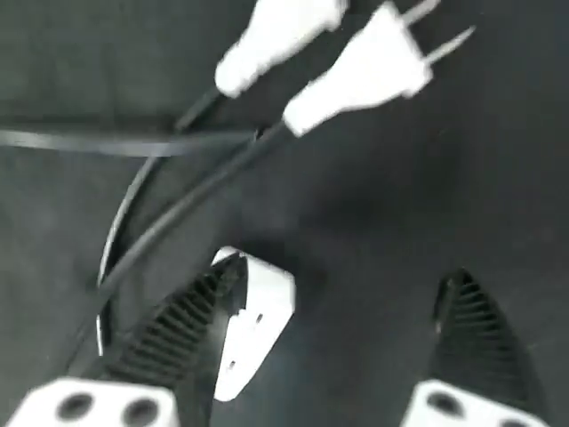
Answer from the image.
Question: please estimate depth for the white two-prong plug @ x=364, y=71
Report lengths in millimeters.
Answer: 119 mm

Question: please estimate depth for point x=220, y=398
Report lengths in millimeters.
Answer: 163 mm

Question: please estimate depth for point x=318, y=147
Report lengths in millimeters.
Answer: 129 mm

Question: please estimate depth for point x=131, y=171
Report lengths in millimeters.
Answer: 132 mm

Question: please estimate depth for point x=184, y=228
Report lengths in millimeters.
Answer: 140 mm

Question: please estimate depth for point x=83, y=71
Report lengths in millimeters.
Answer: 121 mm

